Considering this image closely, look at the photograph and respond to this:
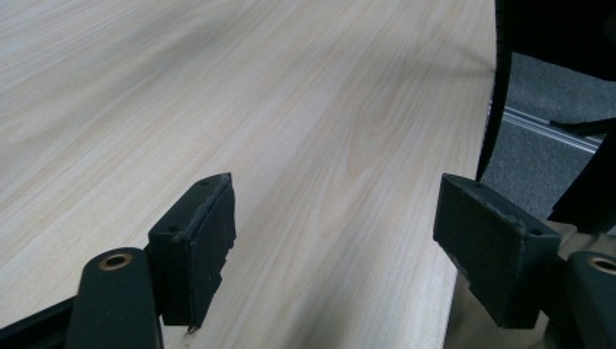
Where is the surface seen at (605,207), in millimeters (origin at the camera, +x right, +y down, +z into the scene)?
(305, 33, 322)

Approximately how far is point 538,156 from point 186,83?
1.232 meters

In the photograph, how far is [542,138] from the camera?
1132 mm

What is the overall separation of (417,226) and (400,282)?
34 millimetres

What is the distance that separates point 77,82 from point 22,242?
117 mm

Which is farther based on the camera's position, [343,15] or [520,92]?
[520,92]

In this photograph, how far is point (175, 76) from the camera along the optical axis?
225mm

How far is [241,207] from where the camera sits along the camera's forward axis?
169 millimetres

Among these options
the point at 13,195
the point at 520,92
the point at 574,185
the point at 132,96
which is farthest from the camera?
the point at 520,92

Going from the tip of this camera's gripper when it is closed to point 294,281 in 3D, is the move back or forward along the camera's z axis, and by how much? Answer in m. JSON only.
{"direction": "forward", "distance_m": 0.035}

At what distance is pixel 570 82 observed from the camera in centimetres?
134.4

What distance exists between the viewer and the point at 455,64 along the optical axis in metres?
0.266

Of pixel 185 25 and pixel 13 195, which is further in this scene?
pixel 185 25

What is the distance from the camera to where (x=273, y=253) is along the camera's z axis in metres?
0.155

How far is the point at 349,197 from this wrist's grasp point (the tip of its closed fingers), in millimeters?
66

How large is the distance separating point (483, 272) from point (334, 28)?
0.256 m

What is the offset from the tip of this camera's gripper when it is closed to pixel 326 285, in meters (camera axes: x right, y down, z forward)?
(-0.001, 0.045, 0.035)

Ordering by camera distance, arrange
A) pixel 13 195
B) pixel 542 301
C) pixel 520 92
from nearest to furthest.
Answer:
pixel 542 301 → pixel 13 195 → pixel 520 92

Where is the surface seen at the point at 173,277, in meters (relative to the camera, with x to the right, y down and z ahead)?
(-0.029, 0.022, 0.068)

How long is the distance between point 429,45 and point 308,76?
0.122m

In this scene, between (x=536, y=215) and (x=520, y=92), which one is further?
(x=520, y=92)

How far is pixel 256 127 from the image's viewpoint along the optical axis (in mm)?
203

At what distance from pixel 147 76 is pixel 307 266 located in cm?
17.6

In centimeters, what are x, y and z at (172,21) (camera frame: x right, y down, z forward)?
(-11.5, -13.0, 26.5)

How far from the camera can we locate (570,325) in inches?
2.44

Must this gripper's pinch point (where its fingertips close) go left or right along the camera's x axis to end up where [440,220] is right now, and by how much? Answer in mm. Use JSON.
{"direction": "right", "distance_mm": 32}

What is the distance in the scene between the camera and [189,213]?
2.97 inches
